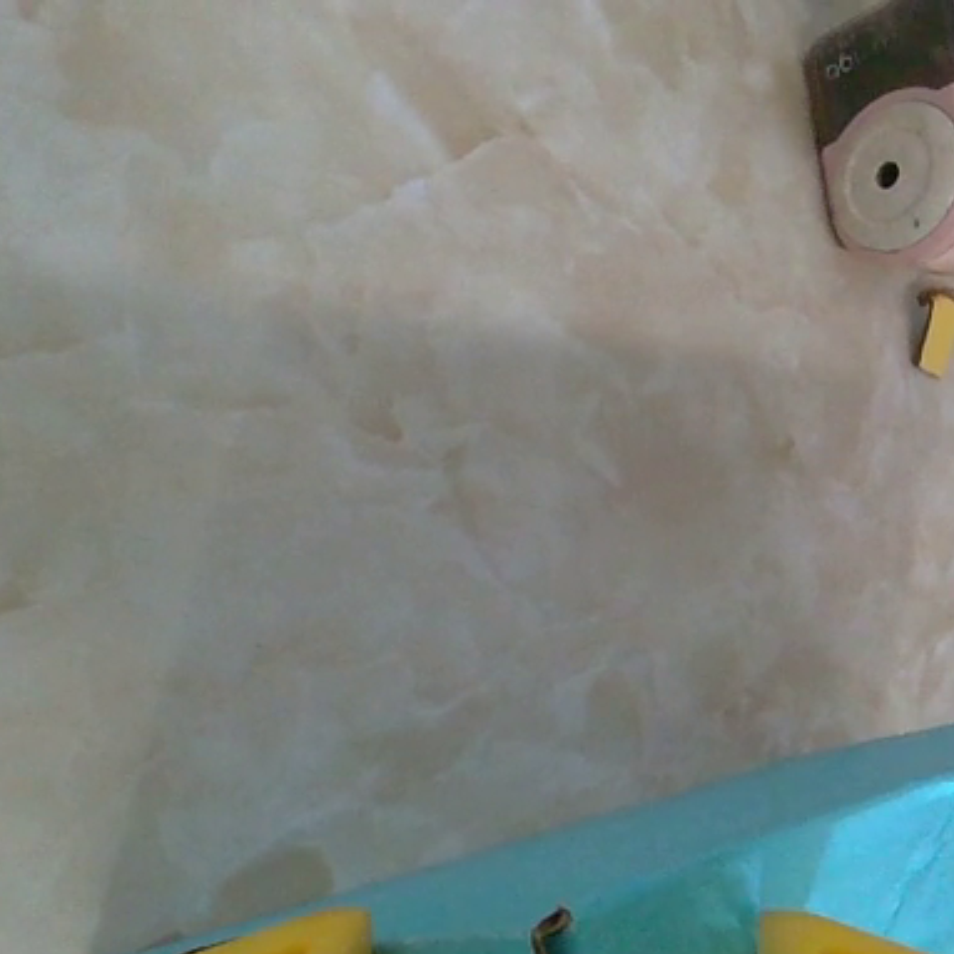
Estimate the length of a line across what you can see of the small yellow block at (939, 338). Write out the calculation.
Real span ≈ 3.3 cm
Edge pixels: (938, 377), (942, 290)
Span in the image = √((942 − 938)² + (377 − 290)²) = 87 px
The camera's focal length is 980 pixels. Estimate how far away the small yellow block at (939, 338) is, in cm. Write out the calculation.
Depth = focal length × real span / span in the image = 980 × 3.3 / 87 = 37.2 cm
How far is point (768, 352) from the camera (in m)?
0.320
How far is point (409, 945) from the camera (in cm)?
8.7
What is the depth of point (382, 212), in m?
0.224
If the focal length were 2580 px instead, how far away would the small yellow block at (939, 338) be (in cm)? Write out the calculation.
Depth = focal length × real span / span in the image = 2580 × 3.3 / 87 = 97.9 cm
